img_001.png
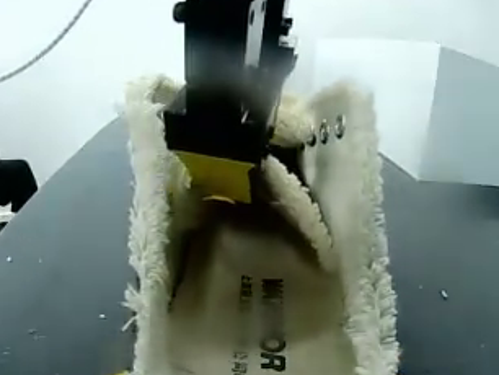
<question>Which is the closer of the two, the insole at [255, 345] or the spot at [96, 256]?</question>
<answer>insole at [255, 345]</answer>
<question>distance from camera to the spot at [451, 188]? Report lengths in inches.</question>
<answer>12.3</answer>
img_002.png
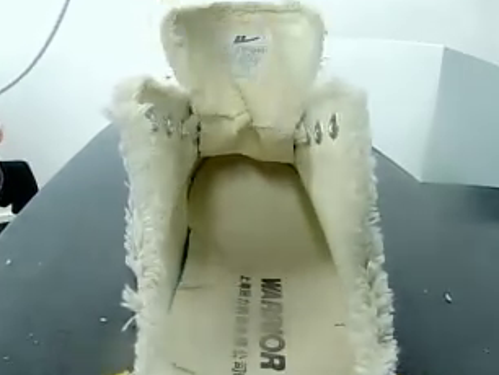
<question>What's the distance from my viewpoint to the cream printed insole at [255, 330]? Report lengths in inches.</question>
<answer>4.4</answer>
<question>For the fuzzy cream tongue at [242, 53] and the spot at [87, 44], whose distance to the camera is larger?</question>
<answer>spot at [87, 44]</answer>
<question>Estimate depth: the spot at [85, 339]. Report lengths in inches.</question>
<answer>5.2</answer>
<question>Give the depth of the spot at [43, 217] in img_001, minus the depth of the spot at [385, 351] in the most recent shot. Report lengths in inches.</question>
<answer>6.4</answer>
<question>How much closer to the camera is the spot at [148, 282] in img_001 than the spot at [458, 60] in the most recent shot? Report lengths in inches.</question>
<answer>7.0</answer>
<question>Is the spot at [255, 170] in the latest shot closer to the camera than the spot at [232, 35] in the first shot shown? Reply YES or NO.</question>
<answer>NO</answer>
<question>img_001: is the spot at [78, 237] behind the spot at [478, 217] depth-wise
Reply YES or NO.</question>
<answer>NO</answer>
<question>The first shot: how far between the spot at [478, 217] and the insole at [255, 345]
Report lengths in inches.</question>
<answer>9.8</answer>
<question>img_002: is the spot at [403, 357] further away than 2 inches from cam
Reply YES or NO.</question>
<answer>YES</answer>
